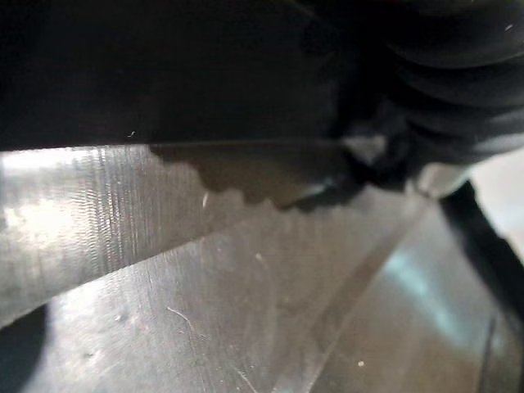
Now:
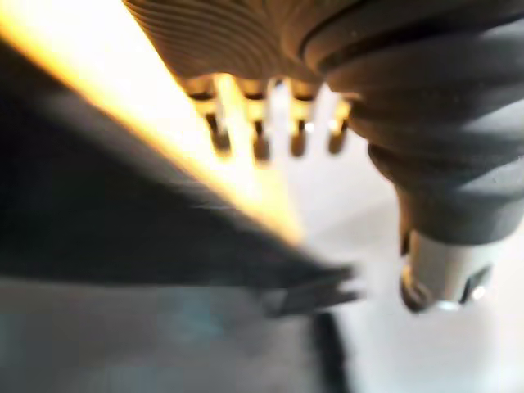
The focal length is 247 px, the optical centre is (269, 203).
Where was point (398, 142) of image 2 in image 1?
on the gripper
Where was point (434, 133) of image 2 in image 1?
on the gripper
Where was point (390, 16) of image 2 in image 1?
on the gripper
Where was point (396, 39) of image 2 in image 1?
on the gripper
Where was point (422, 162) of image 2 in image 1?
on the gripper
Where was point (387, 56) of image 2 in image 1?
on the gripper
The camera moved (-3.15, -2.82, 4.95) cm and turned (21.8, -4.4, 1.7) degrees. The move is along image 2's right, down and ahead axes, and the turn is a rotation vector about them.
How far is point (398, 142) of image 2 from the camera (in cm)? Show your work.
Match in image 1: it moves with the camera, so can't triangulate
Depth by eye ≈ 7.0 cm
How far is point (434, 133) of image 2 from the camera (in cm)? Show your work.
Match in image 1: it moves with the camera, so can't triangulate
Depth by eye ≈ 6.1 cm
